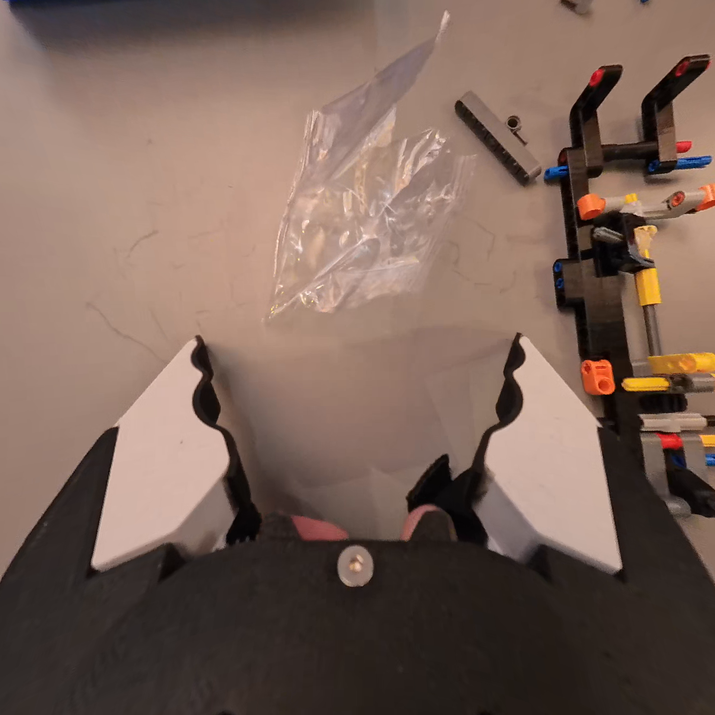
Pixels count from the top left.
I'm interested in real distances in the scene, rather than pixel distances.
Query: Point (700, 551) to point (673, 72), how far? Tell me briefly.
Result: Straight line: 20.9 cm.
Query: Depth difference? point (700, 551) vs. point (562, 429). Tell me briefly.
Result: by 5.0 cm
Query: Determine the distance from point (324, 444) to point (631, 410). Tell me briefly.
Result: About 13.4 cm.
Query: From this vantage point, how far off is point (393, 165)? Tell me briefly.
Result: Its depth is about 15.3 cm.
